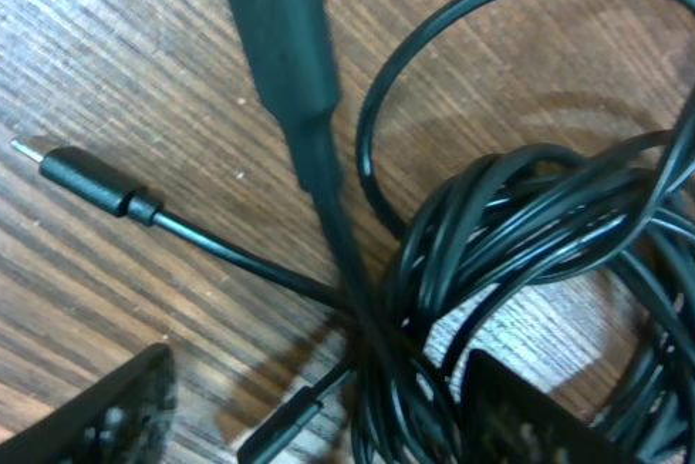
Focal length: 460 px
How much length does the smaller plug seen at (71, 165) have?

1.2 inches.

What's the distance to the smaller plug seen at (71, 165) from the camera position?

3.2 inches.

